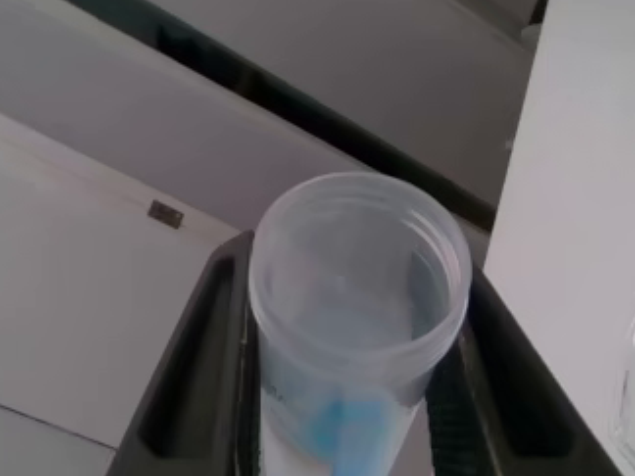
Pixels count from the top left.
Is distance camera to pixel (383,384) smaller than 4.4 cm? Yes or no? no
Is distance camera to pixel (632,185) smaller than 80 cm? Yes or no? yes
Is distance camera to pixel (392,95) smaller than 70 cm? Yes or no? no
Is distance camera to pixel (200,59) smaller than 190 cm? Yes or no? yes
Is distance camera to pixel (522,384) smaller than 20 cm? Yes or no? yes
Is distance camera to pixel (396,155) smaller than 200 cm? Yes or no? yes
